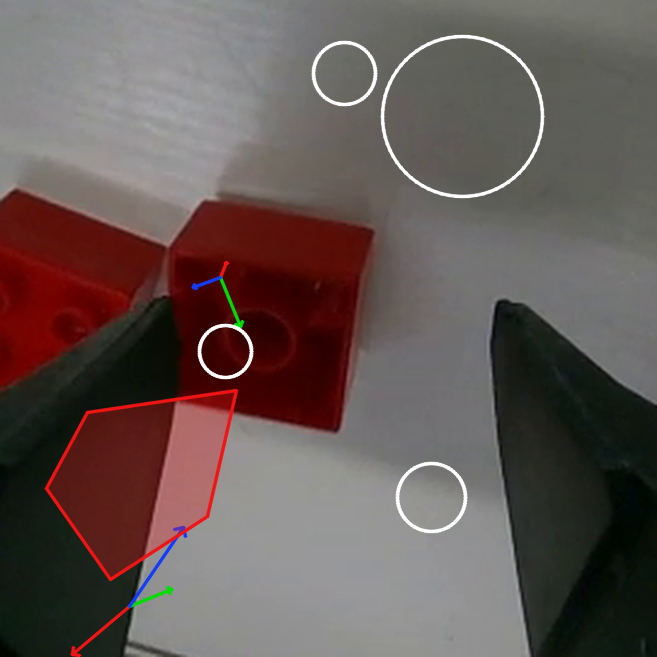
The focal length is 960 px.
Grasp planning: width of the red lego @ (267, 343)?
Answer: around 3.1 cm
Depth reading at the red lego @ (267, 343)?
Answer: around 16.2 cm
